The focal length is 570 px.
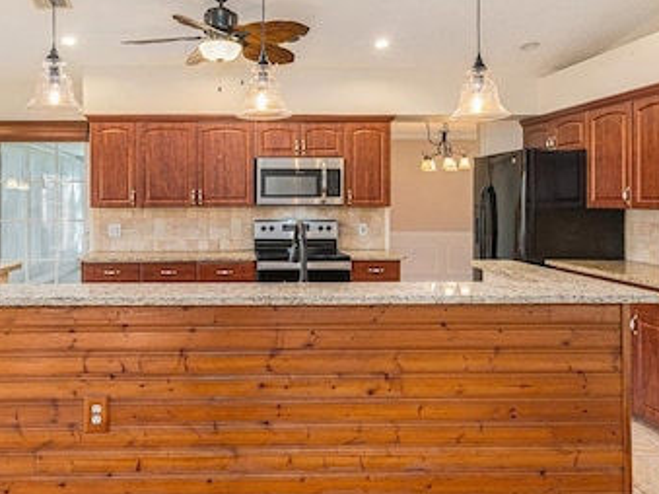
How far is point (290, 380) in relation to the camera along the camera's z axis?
222cm

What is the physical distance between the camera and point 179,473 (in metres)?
2.19

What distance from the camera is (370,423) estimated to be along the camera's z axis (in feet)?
7.52

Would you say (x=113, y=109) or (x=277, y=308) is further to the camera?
(x=113, y=109)

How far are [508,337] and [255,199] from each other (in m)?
3.24

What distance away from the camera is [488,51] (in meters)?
4.99

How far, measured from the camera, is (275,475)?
224 centimetres

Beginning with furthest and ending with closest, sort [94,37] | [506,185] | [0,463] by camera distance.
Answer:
1. [506,185]
2. [94,37]
3. [0,463]

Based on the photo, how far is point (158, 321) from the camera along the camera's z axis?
6.93 feet

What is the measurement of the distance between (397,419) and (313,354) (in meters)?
0.40

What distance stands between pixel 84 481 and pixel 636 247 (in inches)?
175

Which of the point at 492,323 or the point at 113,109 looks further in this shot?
the point at 113,109

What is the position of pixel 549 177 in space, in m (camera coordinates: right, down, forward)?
(1.73, -0.58, 4.90)

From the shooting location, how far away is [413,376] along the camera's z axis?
7.53 feet

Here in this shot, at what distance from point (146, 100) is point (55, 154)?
1221 millimetres

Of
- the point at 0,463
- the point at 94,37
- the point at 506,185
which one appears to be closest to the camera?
the point at 0,463

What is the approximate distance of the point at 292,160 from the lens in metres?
5.21

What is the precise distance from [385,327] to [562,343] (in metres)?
0.68

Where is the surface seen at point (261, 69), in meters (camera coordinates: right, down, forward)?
(-0.29, -0.74, 2.30)

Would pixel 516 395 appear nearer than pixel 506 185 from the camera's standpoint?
Yes

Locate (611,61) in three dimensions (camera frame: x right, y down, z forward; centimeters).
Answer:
(208, -142, 456)

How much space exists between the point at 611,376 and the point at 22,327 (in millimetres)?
2241

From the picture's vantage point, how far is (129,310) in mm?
2099
